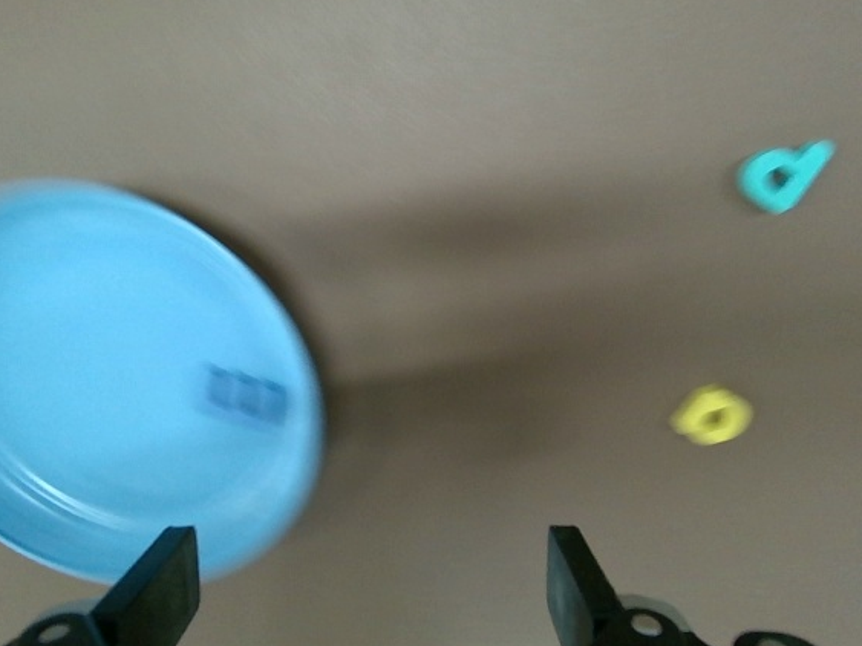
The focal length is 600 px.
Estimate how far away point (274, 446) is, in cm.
28.2
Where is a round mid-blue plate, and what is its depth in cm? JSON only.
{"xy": [9, 446], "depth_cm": 29.5}
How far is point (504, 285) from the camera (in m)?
0.270
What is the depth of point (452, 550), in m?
0.313
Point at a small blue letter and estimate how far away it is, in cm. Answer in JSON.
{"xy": [247, 394], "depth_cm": 28.0}
